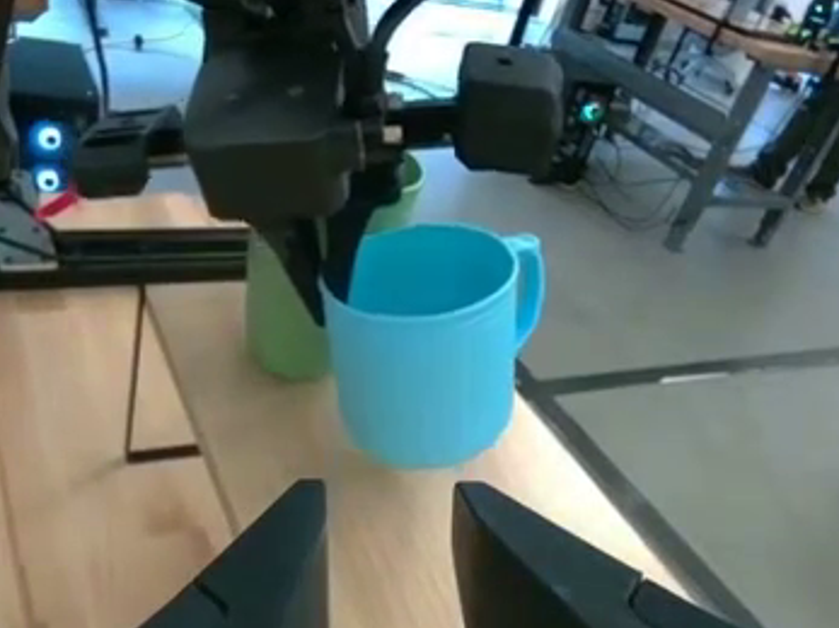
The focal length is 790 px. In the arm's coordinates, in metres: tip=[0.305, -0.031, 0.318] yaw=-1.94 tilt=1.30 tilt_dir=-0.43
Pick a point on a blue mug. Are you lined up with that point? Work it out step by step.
Blue mug: pixel (431, 322)
Spot straight below the gripper: below the image
Gap right in the image: about 0.045 m
Gap up in the image: about 0.189 m
Image right, in the arm's axes = (cos(yaw), sin(yaw)) = (cos(-1.94), sin(-1.94)) = (-0.361, -0.933)
Image up, in the arm's axes = (-sin(yaw), cos(yaw)) = (0.933, -0.361)
Move = gap right * image right + gap up * image up = 0.045 * (-0.361, -0.933) + 0.189 * (0.933, -0.361) = (0.160, -0.110) m
Target = tip + move = (0.305, -0.031) + (0.160, -0.110) = (0.465, -0.141) m
Distance to move = sqrt(0.160^2 + (-0.110)^2) = 0.194 m
Lined up (within 0.02 m)? 0.194 >= 0.02, so no
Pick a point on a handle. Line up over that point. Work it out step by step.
Handle: pixel (528, 295)
Spot straight below the gripper: below the image
Gap right in the image: about 0.095 m
Gap up in the image: about 0.232 m
Image right, in the arm's axes = (cos(yaw), sin(yaw)) = (cos(-1.94), sin(-1.94)) = (-0.361, -0.933)
Image up, in the arm's axes = (-sin(yaw), cos(yaw)) = (0.933, -0.361)
Move = gap right * image right + gap up * image up = 0.095 * (-0.361, -0.933) + 0.232 * (0.933, -0.361) = (0.182, -0.172) m
Target = tip + move = (0.305, -0.031) + (0.182, -0.172) = (0.487, -0.203) m
Distance to move = sqrt(0.182^2 + (-0.172)^2) = 0.250 m
Lined up before moving (within 0.02 m)? 0.250 >= 0.02, so no
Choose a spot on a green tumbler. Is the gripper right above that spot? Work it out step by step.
Green tumbler: pixel (286, 341)
Spot straight below the gripper: below the image
Gap right in the image: about -0.005 m
Gap up in the image: about 0.277 m
Image right, in the arm's axes = (cos(yaw), sin(yaw)) = (cos(-1.94), sin(-1.94)) = (-0.361, -0.933)
Image up, in the arm's axes = (-sin(yaw), cos(yaw)) = (0.933, -0.361)
Move = gap right * image right + gap up * image up = -0.005 * (-0.361, -0.933) + 0.277 * (0.933, -0.361) = (0.260, -0.095) m
Target = tip + move = (0.305, -0.031) + (0.260, -0.095) = (0.565, -0.126) m
Distance to move = sqrt(0.260^2 + (-0.095)^2) = 0.277 m
Lined up (within 0.02 m)? 0.277 >= 0.02, so no
